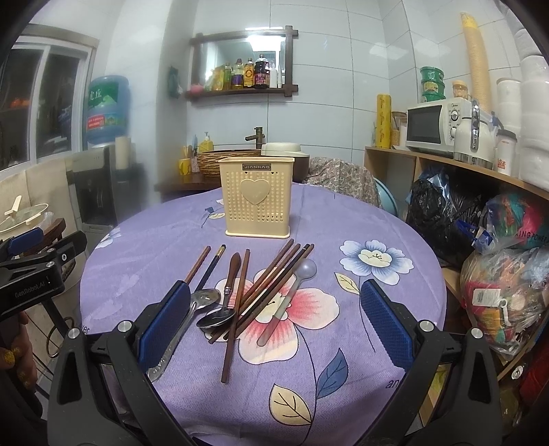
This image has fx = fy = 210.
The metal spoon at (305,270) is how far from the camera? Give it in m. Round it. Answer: Roughly 0.31 meters.
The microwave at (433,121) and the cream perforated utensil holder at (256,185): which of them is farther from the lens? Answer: the microwave
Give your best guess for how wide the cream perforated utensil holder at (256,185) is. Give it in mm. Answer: Maybe 130 millimeters.
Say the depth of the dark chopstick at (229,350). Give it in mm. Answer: Looks like 180 millimeters.
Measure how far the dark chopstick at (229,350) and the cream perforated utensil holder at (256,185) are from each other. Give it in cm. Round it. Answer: About 28 centimeters.
